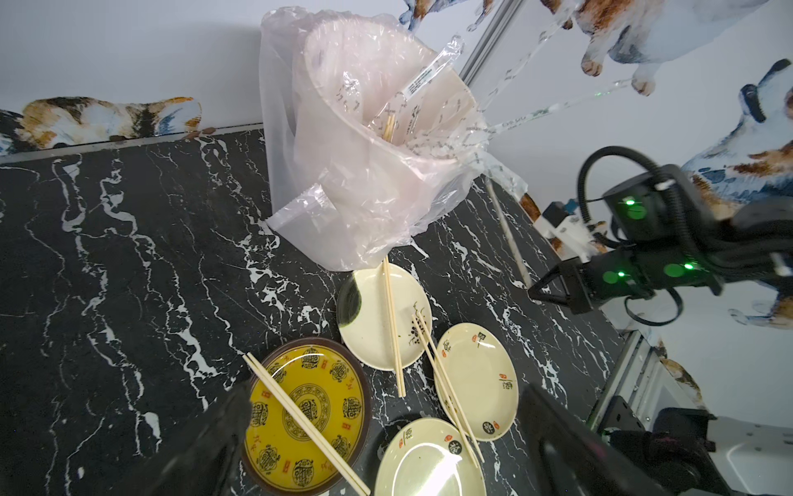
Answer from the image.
> Could you tell me how far to the left or right the cream plate located at <475, 358> is from the fingers (meters)?
0.139 meters to the right
> In the direction the gripper is pointing, how far off is the cream plate located at <475, 358> (meters)?
approximately 0.253 meters
